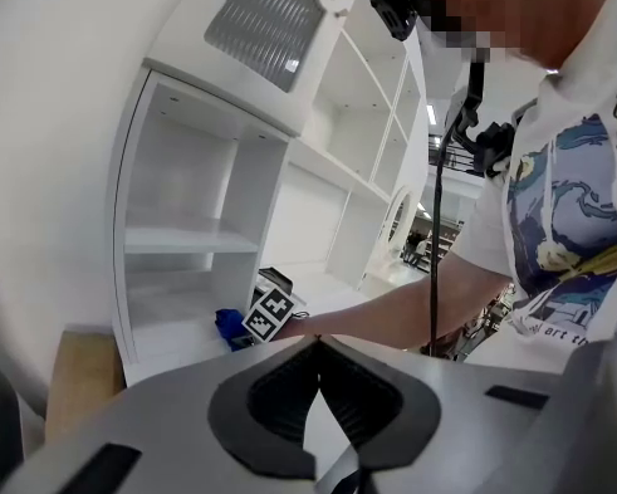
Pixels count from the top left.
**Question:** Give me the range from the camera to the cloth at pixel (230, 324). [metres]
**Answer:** 0.41

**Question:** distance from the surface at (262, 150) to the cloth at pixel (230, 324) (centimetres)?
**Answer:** 41

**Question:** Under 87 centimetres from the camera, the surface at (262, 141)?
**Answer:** Yes

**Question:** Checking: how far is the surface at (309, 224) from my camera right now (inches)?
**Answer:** 34

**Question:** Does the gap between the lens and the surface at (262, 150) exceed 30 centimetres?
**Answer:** Yes

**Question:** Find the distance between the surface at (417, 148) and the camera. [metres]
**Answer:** 1.51

